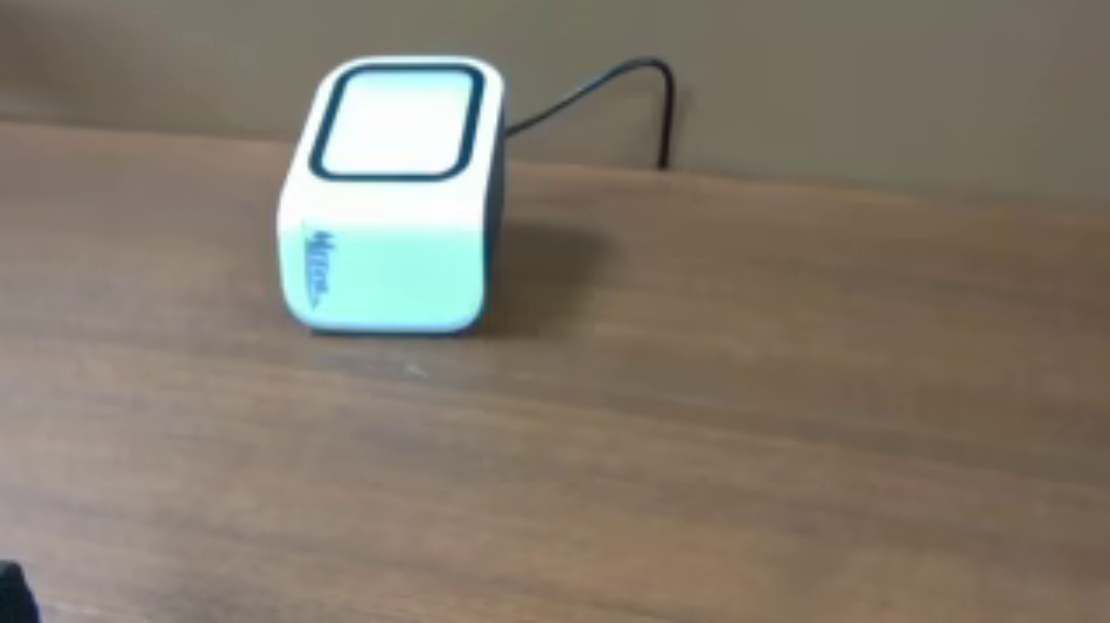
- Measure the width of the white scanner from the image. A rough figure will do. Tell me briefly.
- The white scanner has a width of 4 inches.
